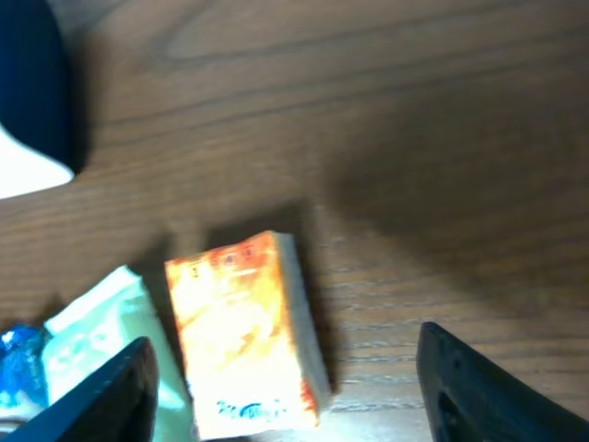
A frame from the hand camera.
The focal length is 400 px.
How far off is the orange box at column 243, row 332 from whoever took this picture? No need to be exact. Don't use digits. fifteen centimetres
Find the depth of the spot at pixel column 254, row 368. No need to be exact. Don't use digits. fifteen centimetres
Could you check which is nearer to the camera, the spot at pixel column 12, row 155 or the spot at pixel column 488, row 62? the spot at pixel column 488, row 62
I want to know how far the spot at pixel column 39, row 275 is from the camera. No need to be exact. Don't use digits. twenty-two centimetres
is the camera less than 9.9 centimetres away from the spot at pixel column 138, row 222 no
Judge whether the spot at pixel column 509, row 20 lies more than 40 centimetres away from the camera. no
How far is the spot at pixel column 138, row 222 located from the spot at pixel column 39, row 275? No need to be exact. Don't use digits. seven centimetres
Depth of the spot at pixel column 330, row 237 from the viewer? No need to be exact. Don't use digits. seventeen centimetres
